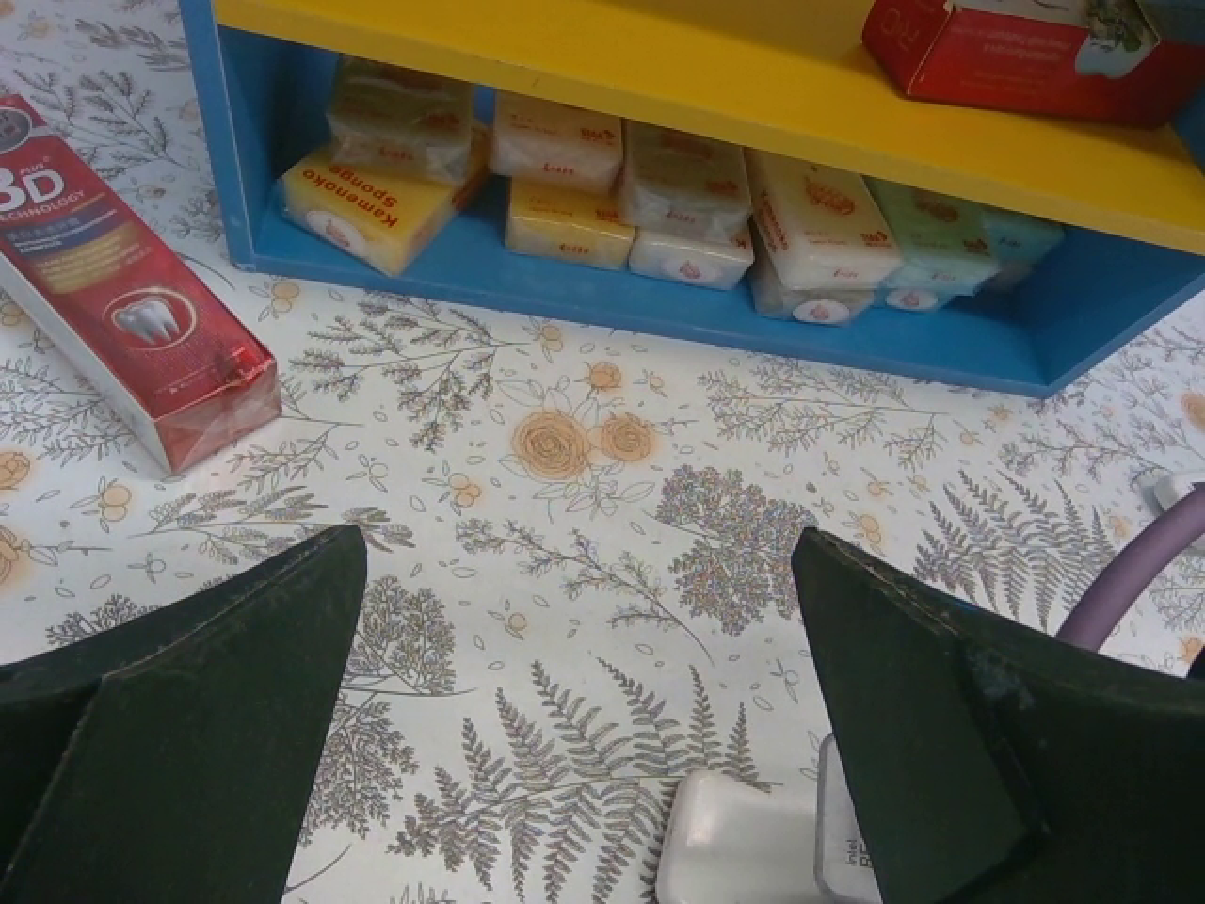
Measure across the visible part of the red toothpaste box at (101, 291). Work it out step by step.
Actual span ≈ 6.0 cm
Edge pixels: (52, 339), (157, 239)
Span in pixels = √((157 - 52)² + (339 - 239)²) = 145 px
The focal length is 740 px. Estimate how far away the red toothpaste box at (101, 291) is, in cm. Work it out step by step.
Depth = focal length × actual span / span in pixels = 740 × 6.0 / 145 = 30.6 cm
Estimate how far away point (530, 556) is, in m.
0.339
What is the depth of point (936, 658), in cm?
9.1
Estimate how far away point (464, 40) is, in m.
0.281
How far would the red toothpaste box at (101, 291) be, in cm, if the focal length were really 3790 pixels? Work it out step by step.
Depth = focal length × actual span / span in pixels = 3790 × 6.0 / 145 = 156.8 cm
